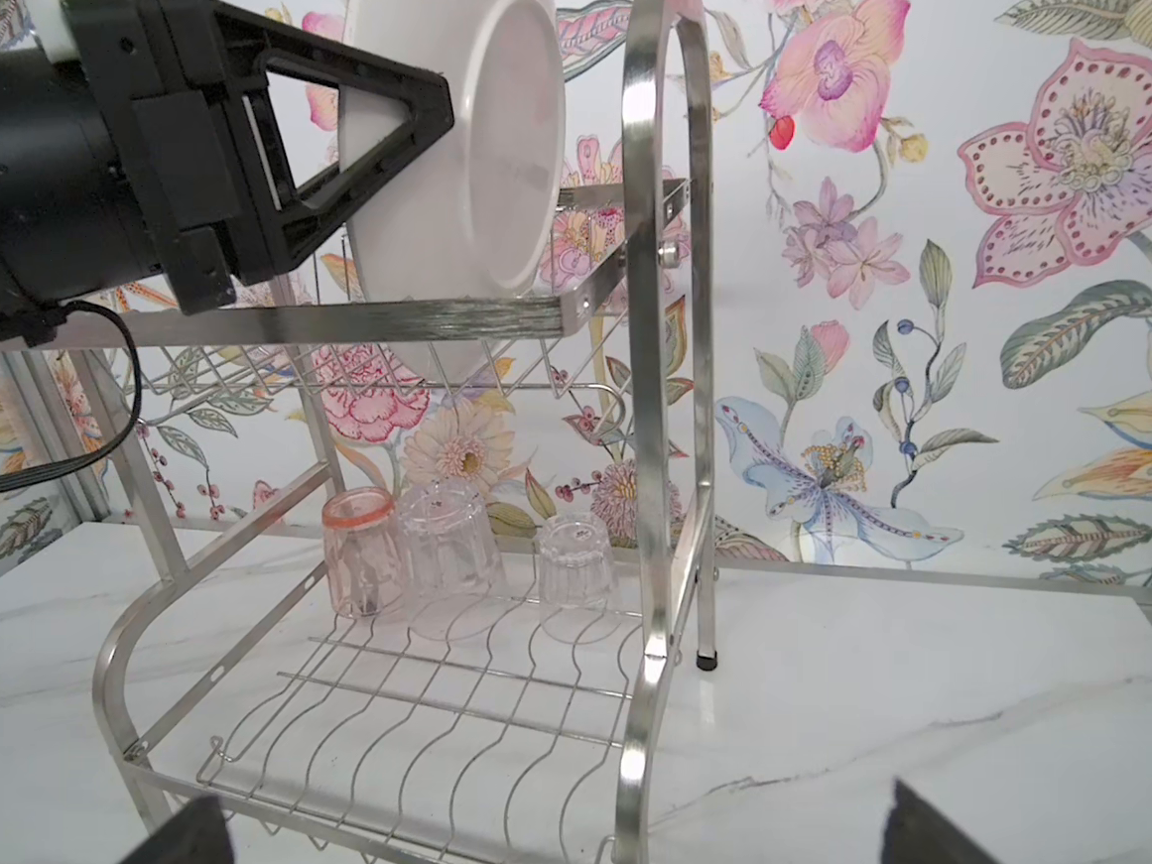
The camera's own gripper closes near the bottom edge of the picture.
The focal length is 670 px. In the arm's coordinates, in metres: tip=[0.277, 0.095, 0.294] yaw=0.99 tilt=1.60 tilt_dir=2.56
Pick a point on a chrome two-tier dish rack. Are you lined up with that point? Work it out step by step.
Chrome two-tier dish rack: pixel (394, 313)
Going straight down, the gripper lands: below the image
Gap right in the image: about -0.043 m
Gap up in the image: about 0.144 m
Image right, in the arm's axes = (cos(yaw), sin(yaw)) = (cos(0.99), sin(0.99)) = (0.549, 0.836)
Image up, in the arm's axes = (-sin(yaw), cos(yaw)) = (-0.836, 0.549)
Move = gap right * image right + gap up * image up = -0.043 * (0.549, 0.836) + 0.144 * (-0.836, 0.549) = (-0.144, 0.043) m
Target = tip + move = (0.277, 0.095) + (-0.144, 0.043) = (0.133, 0.138) m
Length of the move = sqrt((-0.144)^2 + 0.043^2) = 0.150 m
Lined up (within 0.02 m)? 0.150 >= 0.02, so no
